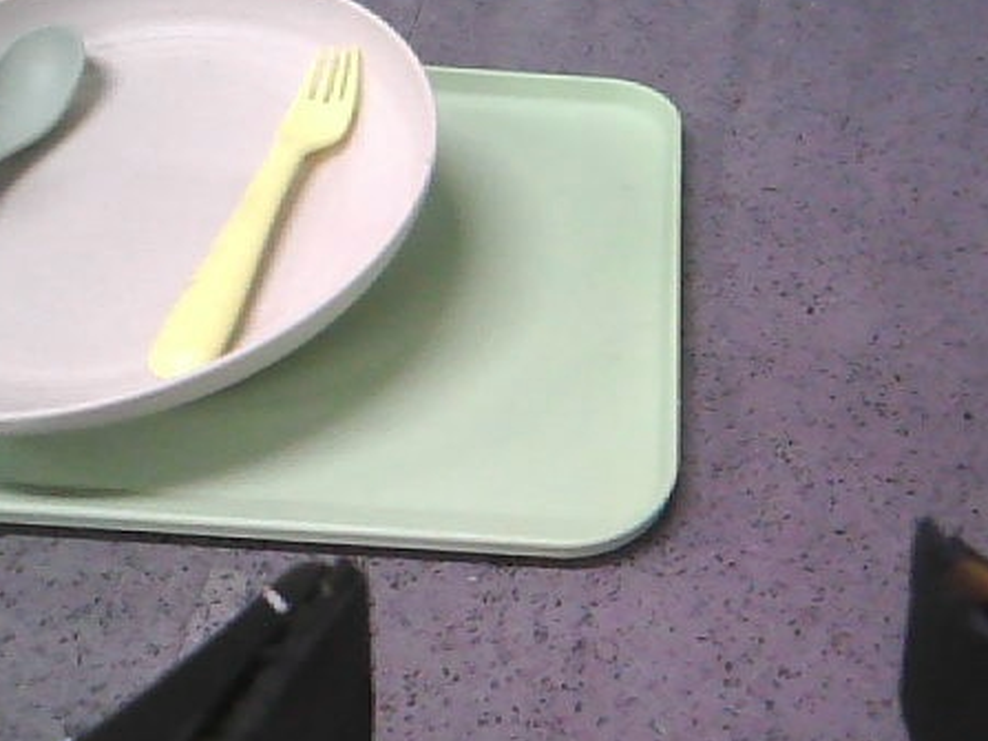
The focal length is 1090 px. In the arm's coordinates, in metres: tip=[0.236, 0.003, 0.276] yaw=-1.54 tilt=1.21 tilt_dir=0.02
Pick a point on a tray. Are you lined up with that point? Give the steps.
Tray: pixel (487, 405)
Going straight down, the gripper lands: below the picture
Offset right in the picture ≈ -0.042 m
Offset up in the picture ≈ 0.191 m
Picture right, in the arm's axes = (cos(yaw), sin(yaw)) = (cos(-1.54), sin(-1.54)) = (0.031, -1.000)
Picture up, in the arm's axes = (-sin(yaw), cos(yaw)) = (1.000, 0.031)
Move = offset right × picture right + offset up × picture up = -0.042 × (0.031, -1.000) + 0.191 × (1.000, 0.031) = (0.190, 0.048) m
New position = tip + move = (0.236, 0.003) + (0.190, 0.048) = (0.426, 0.051) m
Distance to move = √(0.190² + 0.048²) = 0.196 m
Lined up (within 0.02 m)? 0.196 ≥ 0.02, so no
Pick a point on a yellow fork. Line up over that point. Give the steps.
Yellow fork: pixel (202, 326)
Going straight down, the gripper lands: below the picture
Offset right in the picture ≈ -0.141 m
Offset up in the picture ≈ 0.219 m
Picture right, in the arm's axes = (cos(yaw), sin(yaw)) = (cos(-1.54), sin(-1.54)) = (0.031, -1.000)
Picture up, in the arm's axes = (-sin(yaw), cos(yaw)) = (1.000, 0.031)
Move = offset right × picture right + offset up × picture up = -0.141 × (0.031, -1.000) + 0.219 × (1.000, 0.031) = (0.215, 0.148) m
New position = tip + move = (0.236, 0.003) + (0.215, 0.148) = (0.451, 0.151) m
Distance to move = √(0.215² + 0.148²) = 0.261 m
Lined up to begin with (within 0.02 m)? 0.261 ≥ 0.02, so no
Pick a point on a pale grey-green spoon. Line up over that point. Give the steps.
Pale grey-green spoon: pixel (34, 78)
Going straight down, the gripper lands: below the picture
Offset right in the picture ≈ -0.234 m
Offset up in the picture ≈ 0.337 m
Picture right, in the arm's axes = (cos(yaw), sin(yaw)) = (cos(-1.54), sin(-1.54)) = (0.031, -1.000)
Picture up, in the arm's axes = (-sin(yaw), cos(yaw)) = (1.000, 0.031)
Move = offset right × picture right + offset up × picture up = -0.234 × (0.031, -1.000) + 0.337 × (1.000, 0.031) = (0.330, 0.244) m
New position = tip + move = (0.236, 0.003) + (0.330, 0.244) = (0.566, 0.247) m
Distance to move = √(0.330² + 0.244²) = 0.410 m
Lined up to begin with (within 0.02 m)? 0.410 ≥ 0.02, so no
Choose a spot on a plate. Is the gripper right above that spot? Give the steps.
Plate: pixel (98, 226)
Going straight down, the gripper lands: below the picture
Offset right in the picture ≈ -0.197 m
Offset up in the picture ≈ 0.277 m
Picture right, in the arm's axes = (cos(yaw), sin(yaw)) = (cos(-1.54), sin(-1.54)) = (0.031, -1.000)
Picture up, in the arm's axes = (-sin(yaw), cos(yaw)) = (1.000, 0.031)
Move = offset right × picture right + offset up × picture up = -0.197 × (0.031, -1.000) + 0.277 × (1.000, 0.031) = (0.271, 0.206) m
New position = tip + move = (0.236, 0.003) + (0.271, 0.206) = (0.507, 0.209) m
Distance to move = √(0.271² + 0.206²) = 0.340 m
Lined up (within 0.02 m)? 0.340 ≥ 0.02, so no
